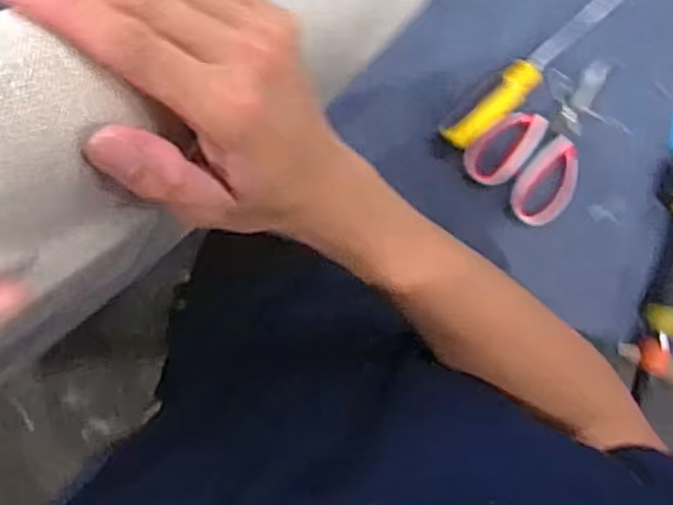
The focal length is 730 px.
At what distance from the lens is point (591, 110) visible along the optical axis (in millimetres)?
734

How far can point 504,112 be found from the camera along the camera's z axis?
0.721 meters

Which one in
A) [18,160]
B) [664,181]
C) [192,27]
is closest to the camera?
[18,160]

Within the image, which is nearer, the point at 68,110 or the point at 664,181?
the point at 68,110

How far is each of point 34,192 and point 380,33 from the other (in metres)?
0.290

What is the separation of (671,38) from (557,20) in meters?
0.121

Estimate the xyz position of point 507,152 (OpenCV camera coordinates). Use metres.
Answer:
(0.176, -0.103, 0.733)

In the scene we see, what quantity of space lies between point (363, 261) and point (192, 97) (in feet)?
0.429

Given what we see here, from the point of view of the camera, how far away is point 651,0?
73.2 cm

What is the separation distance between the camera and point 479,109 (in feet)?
2.334

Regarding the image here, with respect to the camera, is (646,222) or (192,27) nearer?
(192,27)

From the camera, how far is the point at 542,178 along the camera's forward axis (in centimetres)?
73.7

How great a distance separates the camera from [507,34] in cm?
78.4

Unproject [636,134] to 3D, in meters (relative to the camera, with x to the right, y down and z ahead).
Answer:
(0.309, -0.121, 0.721)

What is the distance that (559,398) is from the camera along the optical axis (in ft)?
1.322

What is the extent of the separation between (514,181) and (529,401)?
37.7 centimetres

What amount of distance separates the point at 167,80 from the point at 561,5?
24.92 inches

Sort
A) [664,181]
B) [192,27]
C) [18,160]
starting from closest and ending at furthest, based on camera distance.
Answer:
[18,160] < [192,27] < [664,181]

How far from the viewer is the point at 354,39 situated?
450 millimetres

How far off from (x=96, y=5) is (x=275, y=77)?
0.071 metres

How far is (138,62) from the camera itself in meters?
0.254

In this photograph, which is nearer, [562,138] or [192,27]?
[192,27]

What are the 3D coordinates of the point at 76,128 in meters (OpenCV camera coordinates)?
(-0.086, -0.042, 0.251)
